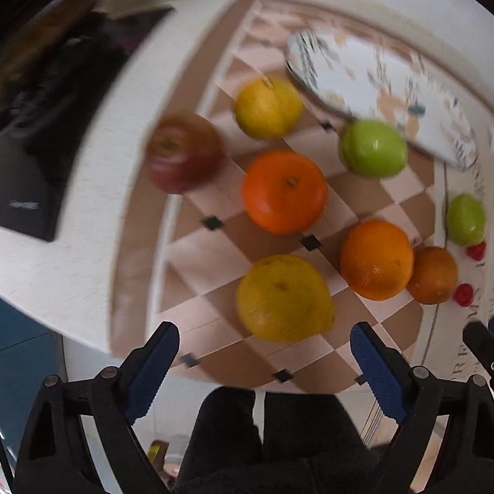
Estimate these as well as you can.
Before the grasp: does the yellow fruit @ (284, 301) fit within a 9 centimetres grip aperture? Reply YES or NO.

YES

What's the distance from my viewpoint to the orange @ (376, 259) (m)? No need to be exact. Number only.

0.17

